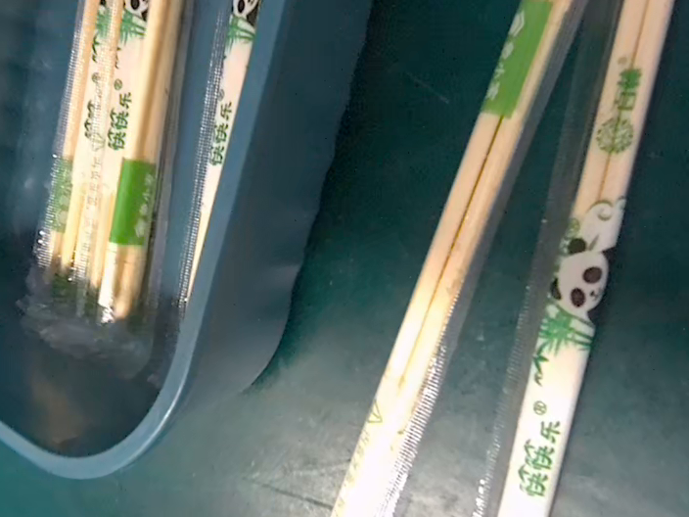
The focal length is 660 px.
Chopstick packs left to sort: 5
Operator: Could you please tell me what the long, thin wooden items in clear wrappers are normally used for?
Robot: Picking up and eating food
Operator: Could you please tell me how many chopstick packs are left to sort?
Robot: There are 5 chopstick packs left to sort.
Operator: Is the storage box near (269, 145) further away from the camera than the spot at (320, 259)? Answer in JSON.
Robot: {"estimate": false}
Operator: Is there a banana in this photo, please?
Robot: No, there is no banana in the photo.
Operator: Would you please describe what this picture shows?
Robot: The picture shows wrapped disposable chopsticks with green printing and panda designs, some inside a blue-grey container and others lying on a dark green surface beside it.
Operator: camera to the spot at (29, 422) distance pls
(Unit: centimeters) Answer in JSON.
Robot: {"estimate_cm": 18.1}
